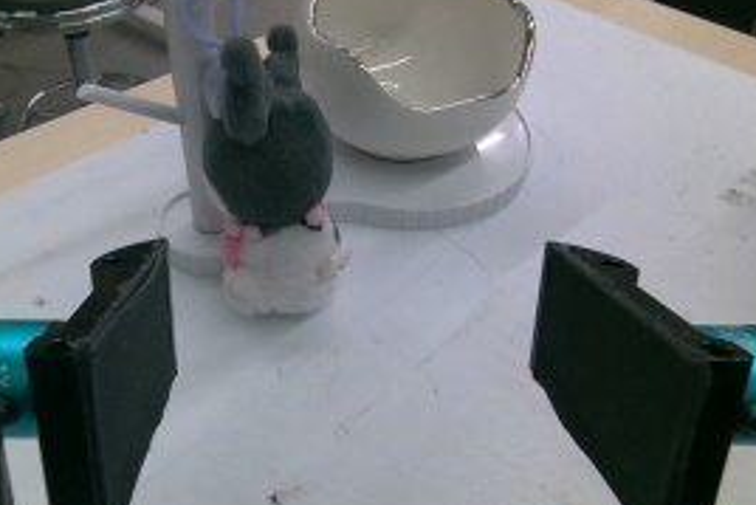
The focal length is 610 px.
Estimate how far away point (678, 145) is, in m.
0.405
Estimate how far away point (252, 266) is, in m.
0.275
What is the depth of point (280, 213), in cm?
26.0
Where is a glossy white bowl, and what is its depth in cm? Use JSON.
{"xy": [413, 26], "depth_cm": 38.8}
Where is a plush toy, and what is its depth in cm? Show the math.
Location: (269, 142)
Endpoints: (209, 181), (332, 163)
Size in pixels = √((332 − 209)² + (181 − 163)²) = 124 px
Real size ≈ 5.2 cm
Distance = focal length × real size ÷ size in pixels = 610 × 5.2 ÷ 124 = 25.6 cm
